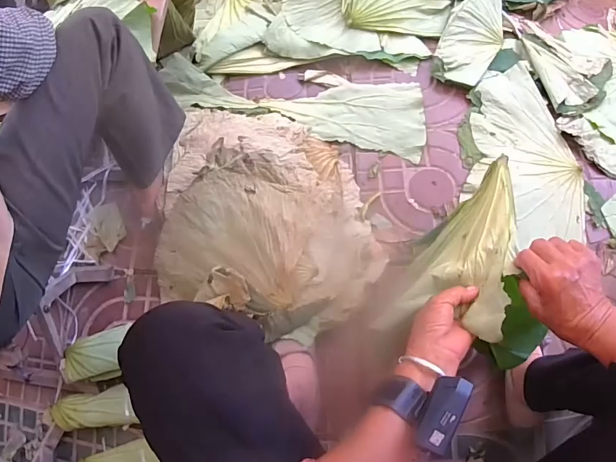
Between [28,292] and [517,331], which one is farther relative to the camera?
[517,331]

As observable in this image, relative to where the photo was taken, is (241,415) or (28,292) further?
(28,292)

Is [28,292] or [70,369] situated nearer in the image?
[28,292]

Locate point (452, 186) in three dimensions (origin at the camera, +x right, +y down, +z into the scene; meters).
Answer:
(0.280, -0.084, 0.830)

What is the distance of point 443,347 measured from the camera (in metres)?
0.41

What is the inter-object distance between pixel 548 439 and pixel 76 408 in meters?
0.81

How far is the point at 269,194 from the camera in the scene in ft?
2.56

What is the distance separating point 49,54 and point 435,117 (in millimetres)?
742

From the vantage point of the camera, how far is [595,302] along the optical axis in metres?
0.36

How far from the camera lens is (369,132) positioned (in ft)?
2.97

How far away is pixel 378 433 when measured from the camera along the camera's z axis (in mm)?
354

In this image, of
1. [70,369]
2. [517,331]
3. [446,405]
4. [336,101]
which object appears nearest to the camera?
[446,405]

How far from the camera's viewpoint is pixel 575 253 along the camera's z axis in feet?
1.23

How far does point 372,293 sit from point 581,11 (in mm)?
976

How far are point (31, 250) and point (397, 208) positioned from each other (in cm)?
62.7

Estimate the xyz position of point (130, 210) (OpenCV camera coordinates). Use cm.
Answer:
(-39.6, -4.3, 93.9)

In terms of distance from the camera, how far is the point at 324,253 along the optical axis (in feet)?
2.51

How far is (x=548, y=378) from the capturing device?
581mm

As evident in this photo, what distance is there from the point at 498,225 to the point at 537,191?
39.5cm

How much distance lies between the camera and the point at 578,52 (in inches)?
34.81

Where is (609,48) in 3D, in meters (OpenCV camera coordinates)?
(0.744, -0.446, 0.855)

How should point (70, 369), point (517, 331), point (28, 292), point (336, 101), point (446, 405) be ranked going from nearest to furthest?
point (446, 405) → point (28, 292) → point (517, 331) → point (70, 369) → point (336, 101)

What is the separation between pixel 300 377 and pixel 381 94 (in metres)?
0.63
